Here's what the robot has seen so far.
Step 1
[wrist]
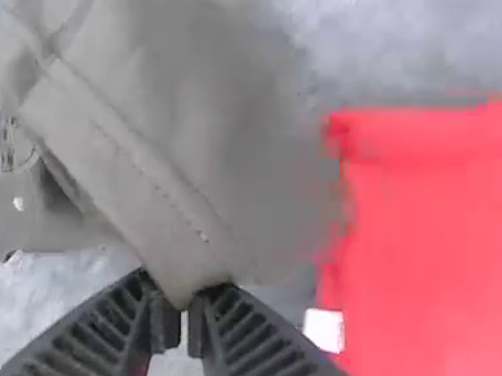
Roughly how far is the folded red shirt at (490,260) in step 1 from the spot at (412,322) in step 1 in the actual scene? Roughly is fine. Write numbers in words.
four centimetres
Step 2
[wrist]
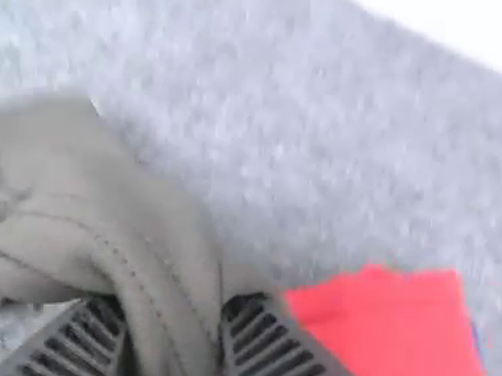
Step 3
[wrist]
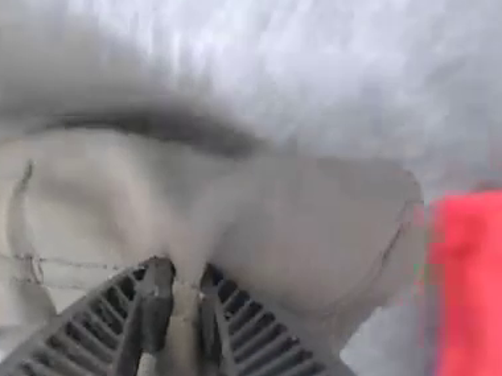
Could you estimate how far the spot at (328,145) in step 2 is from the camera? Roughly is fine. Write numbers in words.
forty-one centimetres
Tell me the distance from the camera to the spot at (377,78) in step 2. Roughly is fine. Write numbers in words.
forty-six centimetres
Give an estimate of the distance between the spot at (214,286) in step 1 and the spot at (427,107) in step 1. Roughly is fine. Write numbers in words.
sixteen centimetres
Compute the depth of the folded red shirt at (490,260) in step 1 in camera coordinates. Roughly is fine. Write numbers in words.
twenty-three centimetres
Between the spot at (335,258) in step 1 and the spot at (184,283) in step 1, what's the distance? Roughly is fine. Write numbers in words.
ten centimetres
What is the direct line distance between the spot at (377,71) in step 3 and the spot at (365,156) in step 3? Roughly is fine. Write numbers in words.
three centimetres
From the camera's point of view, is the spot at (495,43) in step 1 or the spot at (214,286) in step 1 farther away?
the spot at (495,43) in step 1
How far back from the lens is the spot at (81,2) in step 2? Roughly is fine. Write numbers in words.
thirty-nine centimetres
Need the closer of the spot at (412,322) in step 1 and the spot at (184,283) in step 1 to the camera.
the spot at (184,283) in step 1
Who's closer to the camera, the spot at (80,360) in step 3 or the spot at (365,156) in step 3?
the spot at (80,360) in step 3
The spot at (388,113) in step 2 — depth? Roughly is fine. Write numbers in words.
forty-five centimetres
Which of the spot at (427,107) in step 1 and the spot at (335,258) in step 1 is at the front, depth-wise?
the spot at (335,258) in step 1
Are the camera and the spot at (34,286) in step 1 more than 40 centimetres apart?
no
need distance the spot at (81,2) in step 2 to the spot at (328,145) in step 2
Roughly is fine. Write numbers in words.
nineteen centimetres
